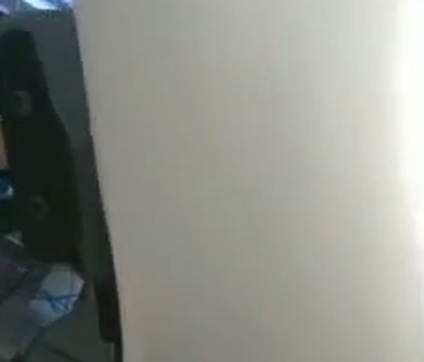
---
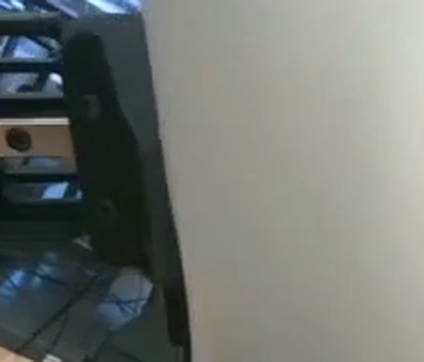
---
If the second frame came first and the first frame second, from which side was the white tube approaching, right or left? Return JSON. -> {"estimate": "right"}
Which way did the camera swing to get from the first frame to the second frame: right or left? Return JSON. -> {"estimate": "left"}
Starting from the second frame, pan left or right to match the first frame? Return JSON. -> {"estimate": "right"}
